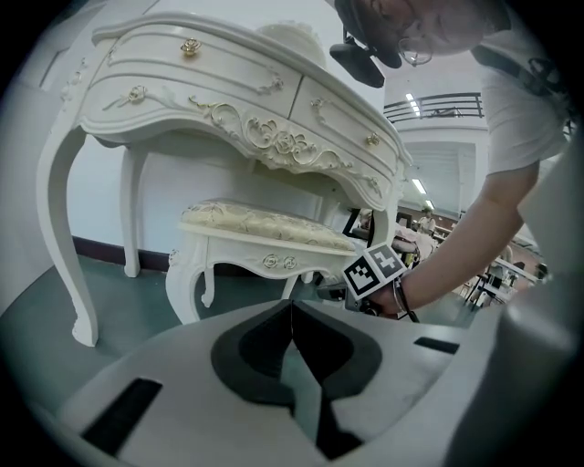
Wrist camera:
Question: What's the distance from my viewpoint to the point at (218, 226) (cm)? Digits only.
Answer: 19.1

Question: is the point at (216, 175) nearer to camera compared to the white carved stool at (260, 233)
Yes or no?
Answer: no

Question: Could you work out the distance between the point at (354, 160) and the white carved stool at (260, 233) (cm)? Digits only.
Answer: 26.5

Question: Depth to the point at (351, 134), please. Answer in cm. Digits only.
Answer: 25.7

